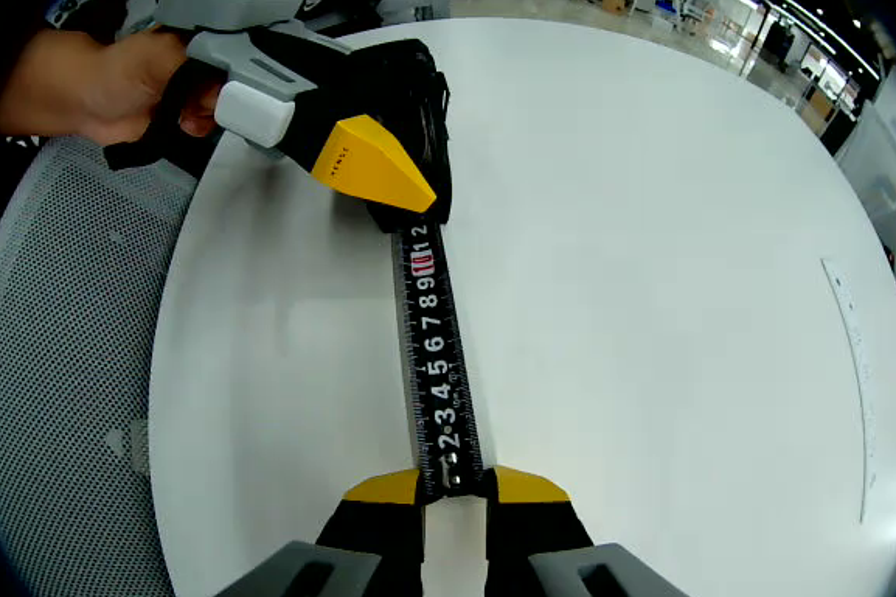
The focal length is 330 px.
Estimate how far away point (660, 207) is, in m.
0.173
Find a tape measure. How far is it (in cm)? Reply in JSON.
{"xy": [441, 411], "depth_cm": 11.3}
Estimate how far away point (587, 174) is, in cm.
18.2
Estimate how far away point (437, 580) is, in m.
0.105
